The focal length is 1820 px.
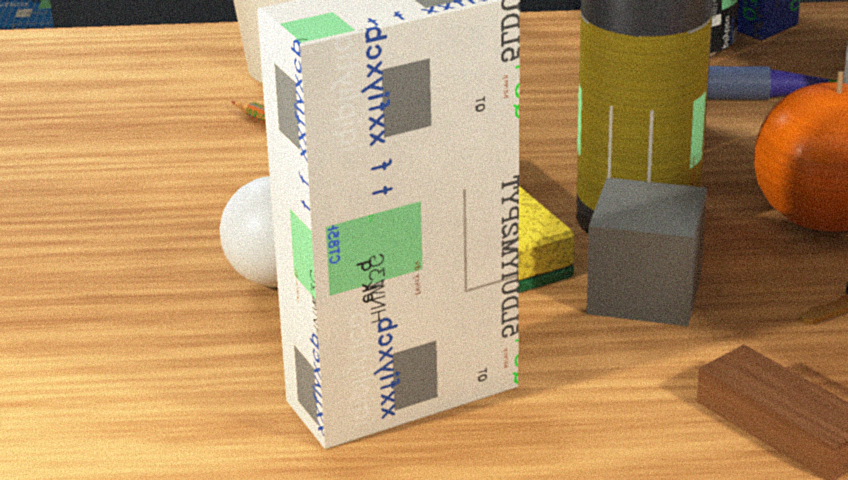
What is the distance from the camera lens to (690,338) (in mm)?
794

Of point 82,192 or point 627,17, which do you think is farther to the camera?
point 82,192

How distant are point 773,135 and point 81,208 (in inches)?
13.41

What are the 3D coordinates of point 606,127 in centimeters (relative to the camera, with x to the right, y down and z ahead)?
(8.4, -5.2, 83.7)

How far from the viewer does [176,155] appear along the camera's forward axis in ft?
3.134

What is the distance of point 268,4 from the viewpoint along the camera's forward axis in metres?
0.994

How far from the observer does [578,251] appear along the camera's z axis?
0.860 meters

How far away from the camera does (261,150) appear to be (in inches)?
37.72

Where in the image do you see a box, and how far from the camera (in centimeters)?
(393,205), 69.1 centimeters

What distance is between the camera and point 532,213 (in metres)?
0.843

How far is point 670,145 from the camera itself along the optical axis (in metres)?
0.836

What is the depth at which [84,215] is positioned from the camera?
0.902 metres

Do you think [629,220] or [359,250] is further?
[629,220]

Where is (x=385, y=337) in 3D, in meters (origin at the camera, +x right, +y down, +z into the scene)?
(-0.015, 0.038, 0.718)

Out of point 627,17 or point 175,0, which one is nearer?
point 627,17

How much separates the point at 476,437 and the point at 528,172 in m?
0.229

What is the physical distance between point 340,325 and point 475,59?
0.116 metres

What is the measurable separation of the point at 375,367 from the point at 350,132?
0.348ft
